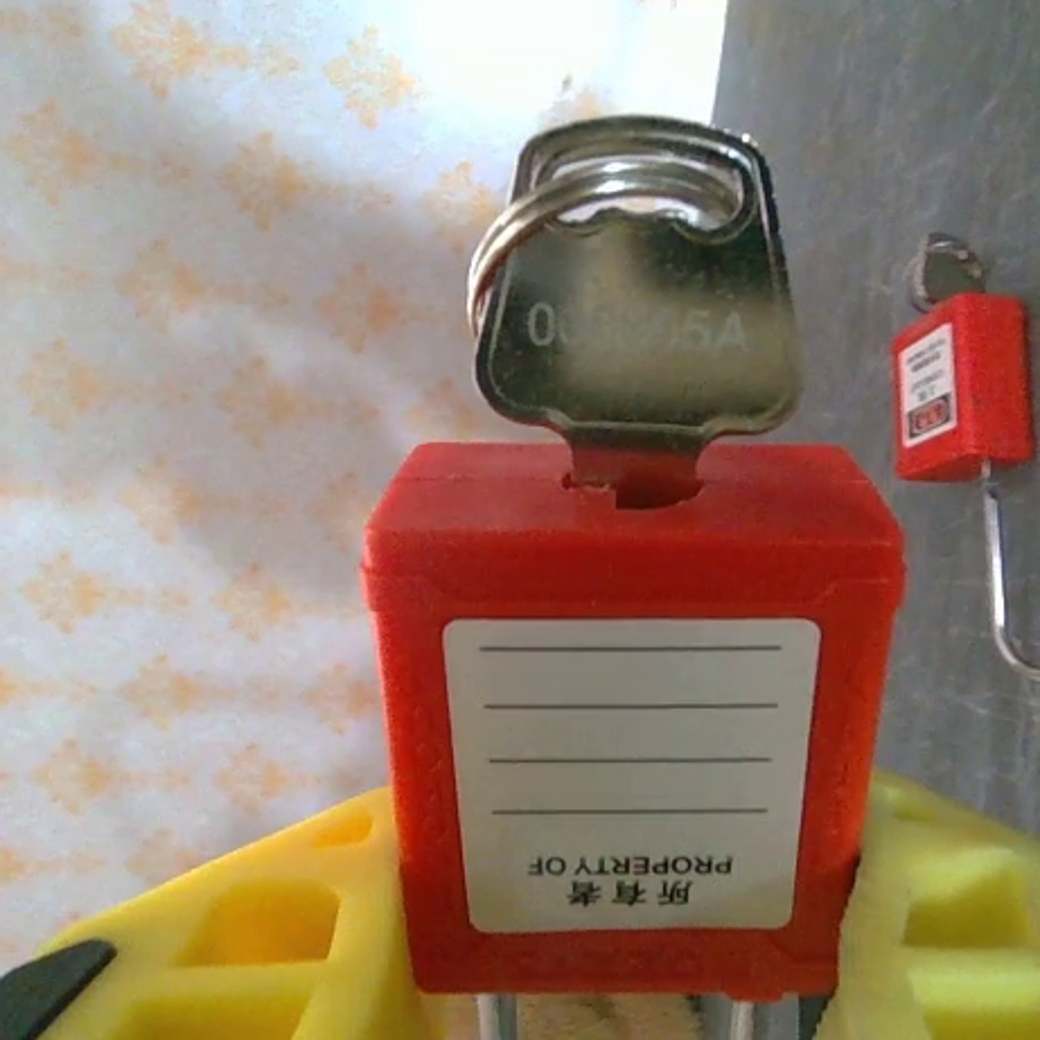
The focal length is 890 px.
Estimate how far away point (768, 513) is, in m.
0.064
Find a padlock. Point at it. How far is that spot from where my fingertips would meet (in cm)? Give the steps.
Where the fingertips would meet: pixel (634, 829), depth ≈ 9.4 cm
Padlock: pixel (637, 623), depth ≈ 6.2 cm
Ahead = object depth - fingertip depth = 6.2 - 9.4 = -3.2 cm
Right of the fingertips ≈ 0.0 cm
Down from the fingertips ≈ -2.6 cm
Straight-line distance = √(ahead² + right² + down²) = √((-3.2)² + 0.0² + (-2.6)²) = 4.1 cm
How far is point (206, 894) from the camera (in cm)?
6.8
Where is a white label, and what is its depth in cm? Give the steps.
Pixel: (630, 752)
Edges: (456, 777), (804, 777)
Span in the image = 804 - 456 = 348 px
Physical span ≈ 2.6 cm
Depth = focal length × physical span / span in the image = 890 × 2.6 / 348 = 6.6 cm
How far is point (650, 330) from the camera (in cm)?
6.2
